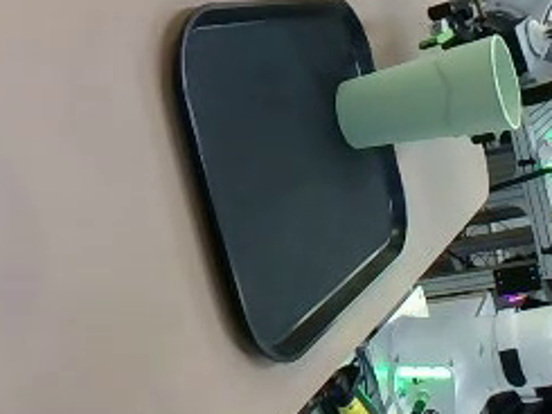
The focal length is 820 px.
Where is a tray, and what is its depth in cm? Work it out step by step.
Position in the image: (303, 208)
Edge pixels: (257, 4), (331, 321)
Size in pixels = sqrt((331 - 257)^2 + (321 - 4)^2) = 326 px
Actual size ≈ 26.2 cm
Distance = focal length * actual size / size in pixels = 820 * 26.2 / 326 = 65.9 cm
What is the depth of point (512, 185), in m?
2.38
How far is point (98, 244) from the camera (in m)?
0.42
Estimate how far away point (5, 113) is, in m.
0.38
